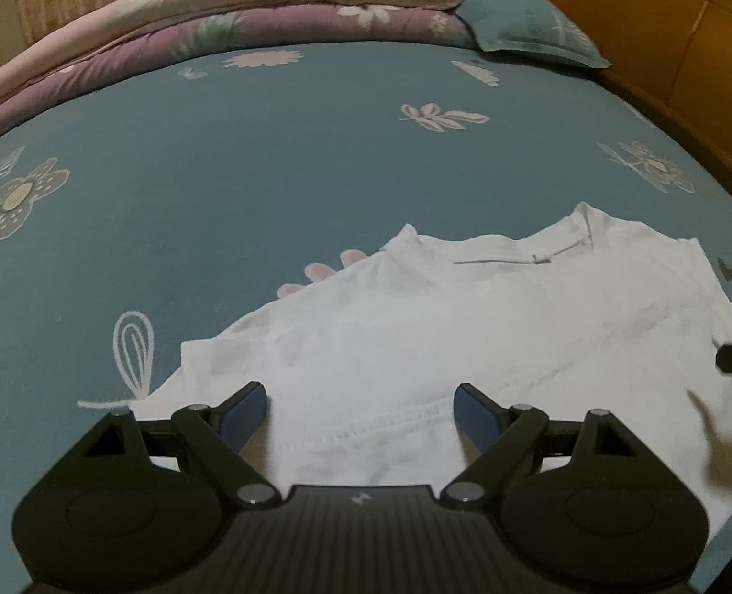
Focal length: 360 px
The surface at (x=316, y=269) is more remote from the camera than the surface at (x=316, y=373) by 2in.
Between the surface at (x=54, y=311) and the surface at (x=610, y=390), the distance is 14in.
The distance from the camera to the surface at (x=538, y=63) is 28in.
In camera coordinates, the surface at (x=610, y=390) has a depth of 7in.
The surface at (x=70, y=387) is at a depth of 6in.
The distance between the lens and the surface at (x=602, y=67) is 26in.
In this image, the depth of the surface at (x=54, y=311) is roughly 7in.
